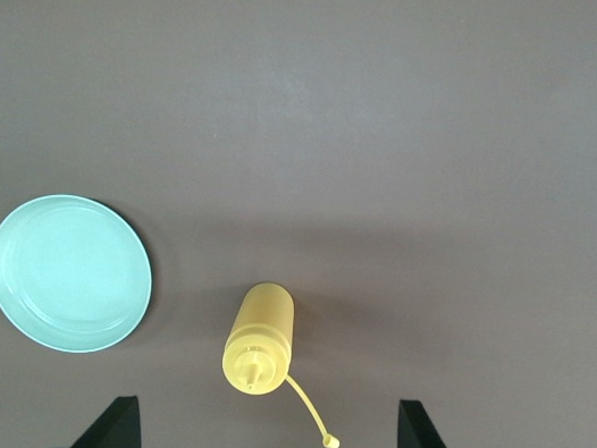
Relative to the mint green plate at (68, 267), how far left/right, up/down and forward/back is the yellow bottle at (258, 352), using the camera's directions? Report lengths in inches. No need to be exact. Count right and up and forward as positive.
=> (10, -3, -6)
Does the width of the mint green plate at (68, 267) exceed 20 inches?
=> No.
